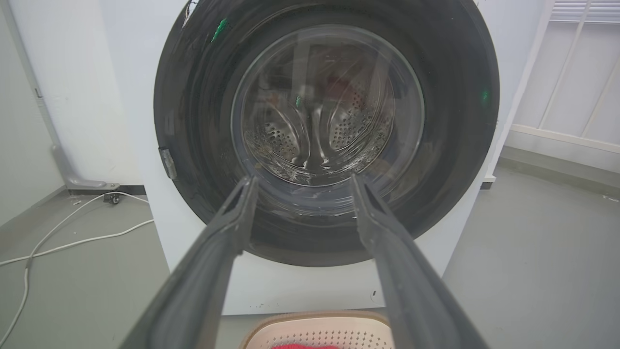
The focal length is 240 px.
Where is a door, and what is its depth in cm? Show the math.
Position in the image: (194, 120)
Edge pixels: (156, 133), (492, 133)
Size in pixels = 492 - 156 = 336 px
Physical size: about 48.7 cm
Distance from the camera = focal length * physical size / size in pixels = 240 * 48.7 / 336 = 34.8 cm
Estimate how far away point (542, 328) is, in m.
0.57
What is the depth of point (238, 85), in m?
0.34
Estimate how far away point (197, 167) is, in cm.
35.7
